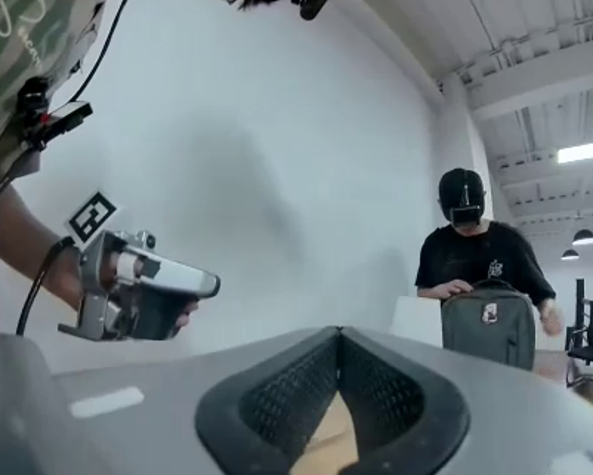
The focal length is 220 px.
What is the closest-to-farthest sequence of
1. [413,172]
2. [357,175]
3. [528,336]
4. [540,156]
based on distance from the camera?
1. [528,336]
2. [357,175]
3. [413,172]
4. [540,156]

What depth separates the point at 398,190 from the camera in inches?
39.84

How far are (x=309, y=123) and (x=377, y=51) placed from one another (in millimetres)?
937

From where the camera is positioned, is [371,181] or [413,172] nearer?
[371,181]

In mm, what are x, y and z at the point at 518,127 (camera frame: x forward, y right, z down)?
(1631, 2530, -1267)

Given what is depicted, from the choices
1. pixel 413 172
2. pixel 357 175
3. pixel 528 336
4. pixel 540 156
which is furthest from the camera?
pixel 540 156

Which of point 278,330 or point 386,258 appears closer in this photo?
point 278,330

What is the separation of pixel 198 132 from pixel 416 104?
4.810 ft

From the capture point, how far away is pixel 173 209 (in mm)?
506

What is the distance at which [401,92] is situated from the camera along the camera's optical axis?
1.159 meters

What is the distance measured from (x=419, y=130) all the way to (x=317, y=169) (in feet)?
3.280

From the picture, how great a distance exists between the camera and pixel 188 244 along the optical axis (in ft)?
1.702

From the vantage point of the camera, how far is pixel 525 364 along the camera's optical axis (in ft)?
1.291

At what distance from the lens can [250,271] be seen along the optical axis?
1.950 feet

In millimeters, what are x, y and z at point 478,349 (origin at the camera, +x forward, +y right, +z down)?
(498, 525, 353)

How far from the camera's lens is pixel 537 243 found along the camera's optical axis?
11.093 feet

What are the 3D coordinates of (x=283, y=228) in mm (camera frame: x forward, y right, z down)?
(656, -39, -26)

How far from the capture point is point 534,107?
1.275 meters

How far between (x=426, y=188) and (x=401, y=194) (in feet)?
1.080

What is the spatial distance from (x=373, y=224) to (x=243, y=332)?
629mm

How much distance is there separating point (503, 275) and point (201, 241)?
0.964 meters

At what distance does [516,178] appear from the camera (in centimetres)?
231.0

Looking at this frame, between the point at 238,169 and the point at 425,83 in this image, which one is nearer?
the point at 238,169
